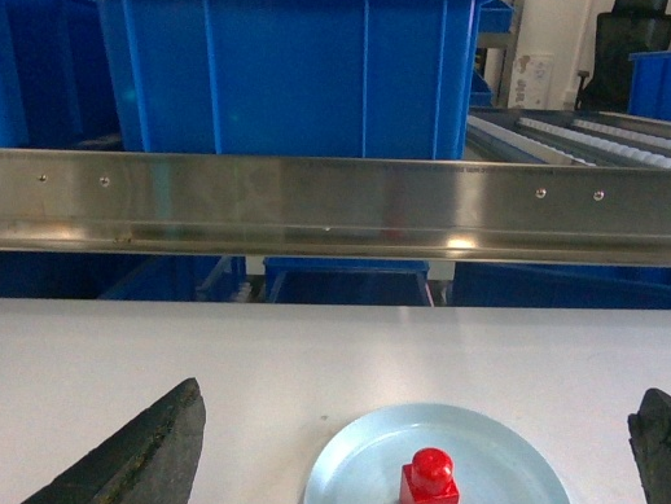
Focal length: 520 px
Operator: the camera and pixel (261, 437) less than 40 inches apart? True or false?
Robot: True
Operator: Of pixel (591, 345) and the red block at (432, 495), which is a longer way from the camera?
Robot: pixel (591, 345)
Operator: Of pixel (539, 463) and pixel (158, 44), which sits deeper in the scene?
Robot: pixel (158, 44)
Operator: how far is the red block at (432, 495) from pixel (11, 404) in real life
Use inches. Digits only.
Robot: 14.5
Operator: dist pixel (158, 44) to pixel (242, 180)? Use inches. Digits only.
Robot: 5.2
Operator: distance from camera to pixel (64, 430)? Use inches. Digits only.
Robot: 16.9
